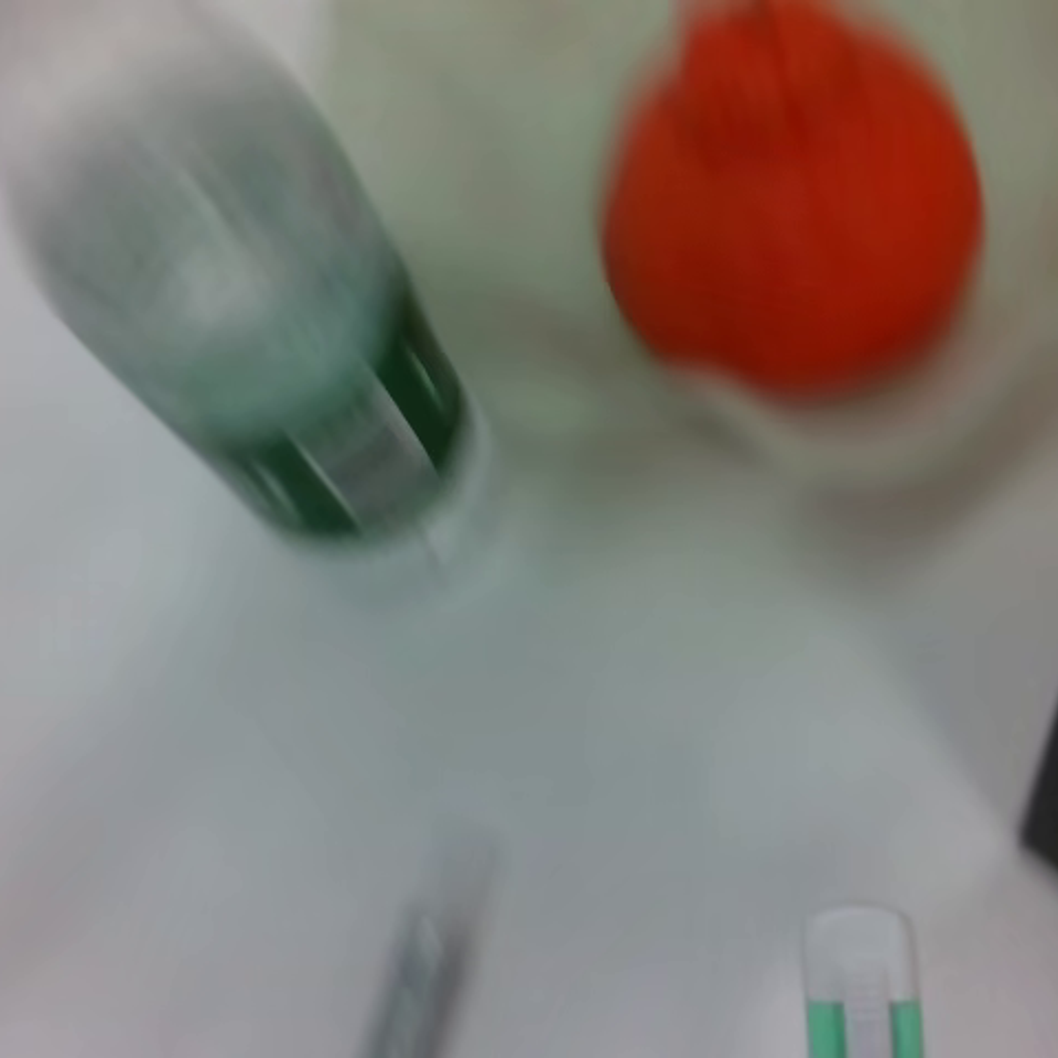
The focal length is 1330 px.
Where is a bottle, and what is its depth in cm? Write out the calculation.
Location: (201, 232)
Opposite edges: (75, 334), (358, 181)
Size in the image = √((358 - 75)² + (334 - 181)²) = 322 px
Physical size ≈ 5.8 cm
Distance from the camera = focal length × physical size / size in the image = 1330 × 5.8 / 322 = 24.0 cm
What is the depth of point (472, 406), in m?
0.307
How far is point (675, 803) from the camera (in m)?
0.290
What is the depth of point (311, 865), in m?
0.304
